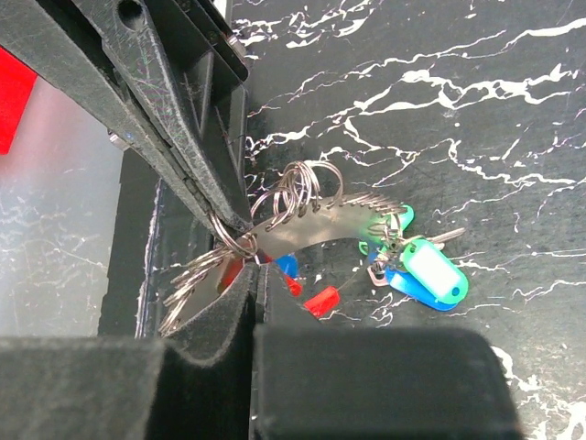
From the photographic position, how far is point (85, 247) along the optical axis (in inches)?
16.51

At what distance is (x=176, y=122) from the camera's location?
0.433 feet

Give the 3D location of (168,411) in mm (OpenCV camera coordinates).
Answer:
(-11, 17, 36)

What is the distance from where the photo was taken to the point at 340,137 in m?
0.332

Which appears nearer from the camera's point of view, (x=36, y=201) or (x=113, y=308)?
(x=113, y=308)

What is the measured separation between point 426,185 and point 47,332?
396mm

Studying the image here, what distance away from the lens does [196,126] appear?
0.140 meters

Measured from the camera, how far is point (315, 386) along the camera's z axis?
3.1cm

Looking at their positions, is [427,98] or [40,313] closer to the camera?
[427,98]

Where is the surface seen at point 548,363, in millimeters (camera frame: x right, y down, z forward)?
(143, 80, 223)

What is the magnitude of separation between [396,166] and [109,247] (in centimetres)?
29.4

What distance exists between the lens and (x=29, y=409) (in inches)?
1.14

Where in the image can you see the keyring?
(295, 192)

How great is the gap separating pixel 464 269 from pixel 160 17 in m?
0.222

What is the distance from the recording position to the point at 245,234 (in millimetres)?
149

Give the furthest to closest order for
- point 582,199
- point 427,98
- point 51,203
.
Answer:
point 51,203 → point 427,98 → point 582,199

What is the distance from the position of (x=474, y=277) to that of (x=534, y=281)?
3.2 centimetres

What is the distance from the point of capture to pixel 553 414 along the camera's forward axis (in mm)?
215
